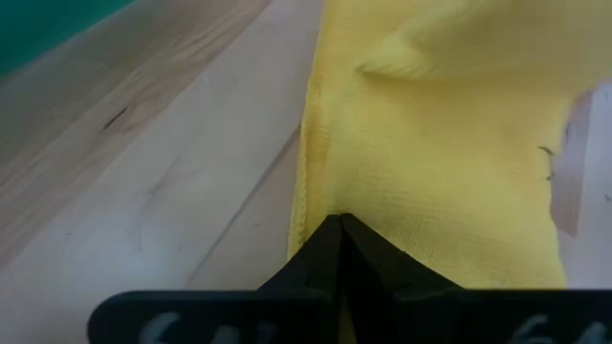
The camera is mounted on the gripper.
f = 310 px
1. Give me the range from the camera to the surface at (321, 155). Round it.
about 4 in
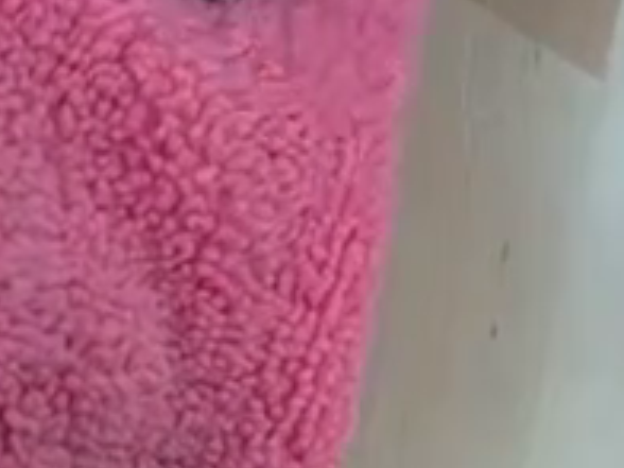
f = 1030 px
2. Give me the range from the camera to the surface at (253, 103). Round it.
about 5 in
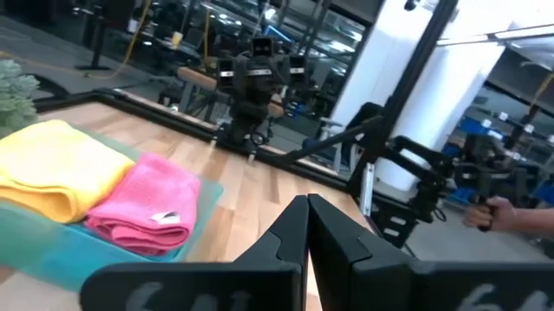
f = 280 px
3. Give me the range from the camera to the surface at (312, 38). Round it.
about 159 in
